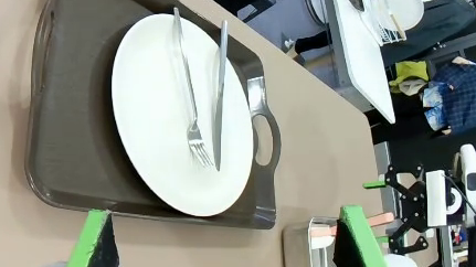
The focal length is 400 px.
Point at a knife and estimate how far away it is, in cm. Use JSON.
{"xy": [219, 96], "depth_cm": 55.1}
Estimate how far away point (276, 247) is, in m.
0.611
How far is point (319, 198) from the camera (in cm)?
78.4
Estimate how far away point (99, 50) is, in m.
0.421
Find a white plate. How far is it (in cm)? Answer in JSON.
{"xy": [156, 114], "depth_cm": 45.4}
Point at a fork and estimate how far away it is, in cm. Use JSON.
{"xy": [194, 135], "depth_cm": 49.6}
